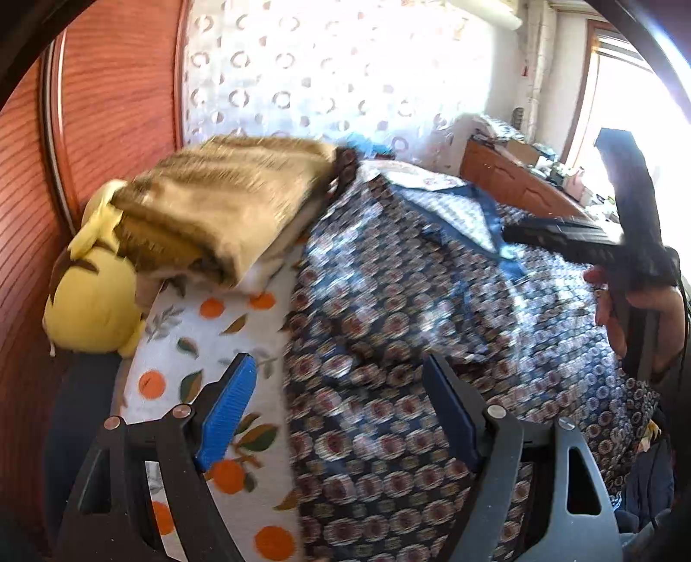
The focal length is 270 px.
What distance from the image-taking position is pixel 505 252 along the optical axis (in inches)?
12.07

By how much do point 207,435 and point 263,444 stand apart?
0.07 metres

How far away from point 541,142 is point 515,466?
2354 millimetres

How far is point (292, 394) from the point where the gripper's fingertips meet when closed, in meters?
0.04

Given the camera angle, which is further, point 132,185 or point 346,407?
point 132,185

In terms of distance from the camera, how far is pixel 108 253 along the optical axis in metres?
0.32

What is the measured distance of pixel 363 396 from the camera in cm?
14.7

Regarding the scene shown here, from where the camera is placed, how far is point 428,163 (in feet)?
6.21

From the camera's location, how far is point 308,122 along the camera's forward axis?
5.354 ft

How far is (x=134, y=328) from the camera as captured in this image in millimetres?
364

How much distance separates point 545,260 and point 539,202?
142.6 cm

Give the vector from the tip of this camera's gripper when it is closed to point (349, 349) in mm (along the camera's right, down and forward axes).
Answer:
(7, -1, 24)

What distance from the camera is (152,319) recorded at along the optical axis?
0.16 metres

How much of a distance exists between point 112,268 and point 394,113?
1991 millimetres

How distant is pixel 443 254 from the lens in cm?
26.9

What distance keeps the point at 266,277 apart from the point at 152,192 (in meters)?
0.11

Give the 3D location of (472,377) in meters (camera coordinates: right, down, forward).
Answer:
(0.093, 0.059, 0.162)

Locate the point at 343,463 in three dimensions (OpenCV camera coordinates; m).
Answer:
(0.003, 0.082, 0.110)

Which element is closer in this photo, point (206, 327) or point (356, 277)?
point (206, 327)

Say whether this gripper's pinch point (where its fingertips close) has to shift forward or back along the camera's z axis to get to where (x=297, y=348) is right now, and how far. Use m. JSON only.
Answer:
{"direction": "forward", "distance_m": 0.025}

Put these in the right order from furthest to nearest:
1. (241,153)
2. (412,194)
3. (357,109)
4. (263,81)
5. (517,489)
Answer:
(357,109), (263,81), (412,194), (241,153), (517,489)

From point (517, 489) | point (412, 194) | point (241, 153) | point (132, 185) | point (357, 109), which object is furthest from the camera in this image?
point (357, 109)

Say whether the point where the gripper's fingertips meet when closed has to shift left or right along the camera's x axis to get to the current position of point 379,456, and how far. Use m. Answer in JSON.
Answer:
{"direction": "right", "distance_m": 0.022}

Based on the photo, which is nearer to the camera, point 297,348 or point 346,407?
point 346,407

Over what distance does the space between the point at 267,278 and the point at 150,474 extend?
0.16m

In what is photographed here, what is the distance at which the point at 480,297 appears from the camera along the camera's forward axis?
8.82 inches

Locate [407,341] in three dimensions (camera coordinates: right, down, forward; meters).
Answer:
(0.046, 0.034, 0.174)
